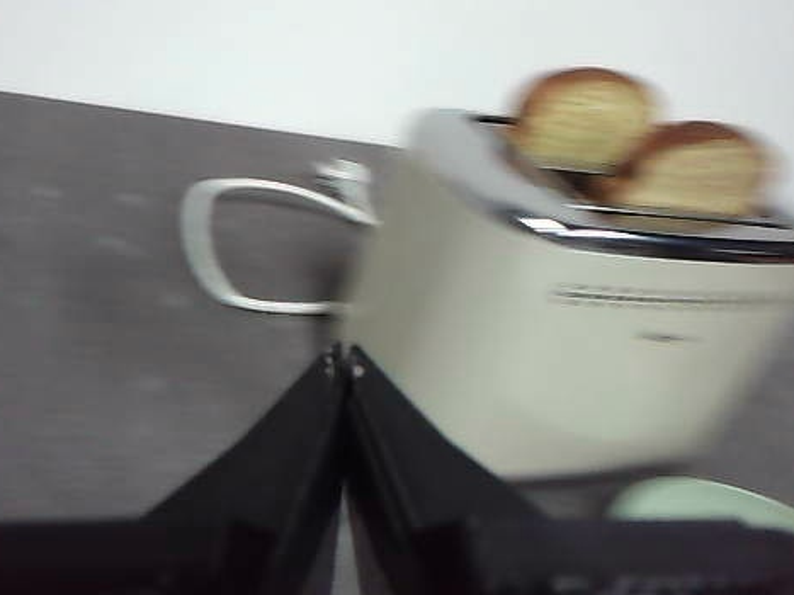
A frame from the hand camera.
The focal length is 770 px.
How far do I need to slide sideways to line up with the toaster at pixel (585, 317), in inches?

The sideways correction needed to align the end effector with the toaster at pixel (585, 317) is 4.7 inches to the right.

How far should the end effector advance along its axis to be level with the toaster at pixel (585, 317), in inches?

Looking down the gripper's axis, the fingertips are behind the toaster at pixel (585, 317) by 8.8 inches.

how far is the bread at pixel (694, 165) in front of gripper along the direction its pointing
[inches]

The approach-axis offset between the TCP and the bread at pixel (694, 165) is 10.3 inches.

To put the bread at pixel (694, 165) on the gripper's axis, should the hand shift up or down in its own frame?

To aim directly at the bread at pixel (694, 165), the end effector must shift, in its own frame, down.

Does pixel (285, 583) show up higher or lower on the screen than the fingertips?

In the 2D image, pixel (285, 583) appears lower than the fingertips.

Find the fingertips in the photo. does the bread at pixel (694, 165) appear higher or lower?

In the photo, the bread at pixel (694, 165) appears higher than the fingertips.

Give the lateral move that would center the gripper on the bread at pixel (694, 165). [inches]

Seen from the wrist camera, the bread at pixel (694, 165) is offset from the fingertips by 7.0 inches to the right.

